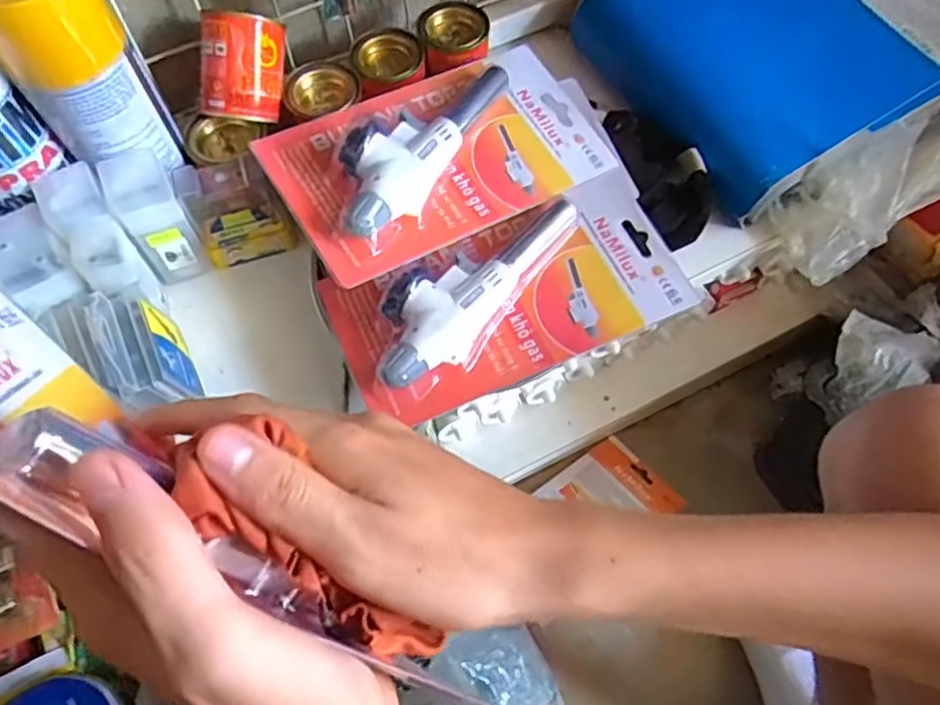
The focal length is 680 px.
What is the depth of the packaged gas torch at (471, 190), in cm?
44.6
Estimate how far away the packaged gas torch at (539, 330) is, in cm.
43.1
